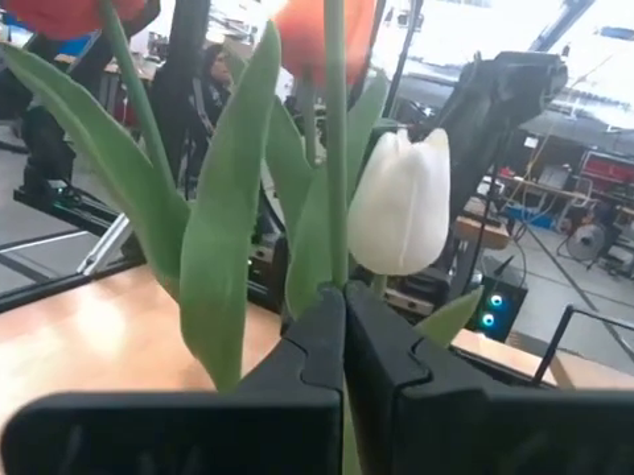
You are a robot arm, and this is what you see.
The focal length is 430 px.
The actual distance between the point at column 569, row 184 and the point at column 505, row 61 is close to 4.390 m.
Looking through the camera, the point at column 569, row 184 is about 4.237 m away.
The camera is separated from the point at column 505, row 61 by 0.477 m.
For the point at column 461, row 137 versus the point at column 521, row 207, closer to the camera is the point at column 461, row 137.
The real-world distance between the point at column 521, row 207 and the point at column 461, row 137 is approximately 4.368 m.
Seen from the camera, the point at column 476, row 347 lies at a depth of 0.580 m.
